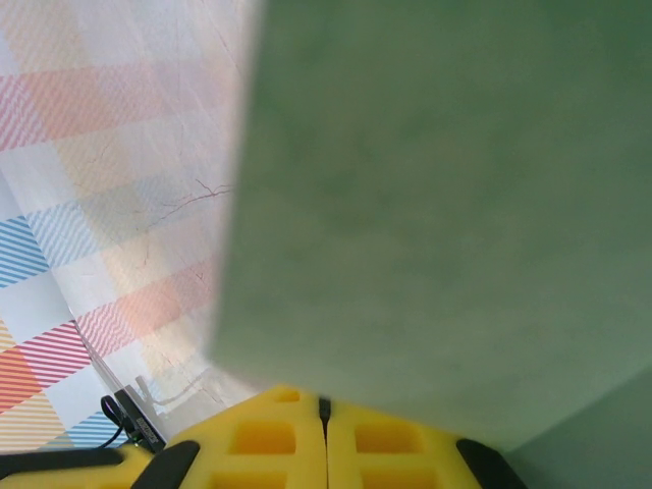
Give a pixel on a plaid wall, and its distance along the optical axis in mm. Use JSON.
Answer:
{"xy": [93, 113], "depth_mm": 146}

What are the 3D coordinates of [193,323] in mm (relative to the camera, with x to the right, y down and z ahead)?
(-51, 31, 158)

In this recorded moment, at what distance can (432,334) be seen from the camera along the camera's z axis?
0.06 metres

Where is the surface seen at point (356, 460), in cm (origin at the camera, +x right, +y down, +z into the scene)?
(0.5, 3.1, 5.8)

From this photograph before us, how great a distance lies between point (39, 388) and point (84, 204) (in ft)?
1.76

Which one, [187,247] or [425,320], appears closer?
[425,320]

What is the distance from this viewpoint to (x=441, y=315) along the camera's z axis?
60mm

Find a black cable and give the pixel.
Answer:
[107,404]

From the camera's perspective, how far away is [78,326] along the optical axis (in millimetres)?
584

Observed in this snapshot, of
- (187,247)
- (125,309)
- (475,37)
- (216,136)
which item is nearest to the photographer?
(475,37)

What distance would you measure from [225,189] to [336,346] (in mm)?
45

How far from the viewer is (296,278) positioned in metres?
0.09

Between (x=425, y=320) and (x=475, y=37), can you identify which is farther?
(x=425, y=320)

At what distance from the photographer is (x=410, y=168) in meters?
0.05

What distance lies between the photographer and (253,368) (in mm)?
129

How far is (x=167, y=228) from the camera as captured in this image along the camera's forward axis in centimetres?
13.6

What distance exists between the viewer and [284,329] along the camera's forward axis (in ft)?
0.33

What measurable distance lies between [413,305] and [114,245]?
0.606 feet
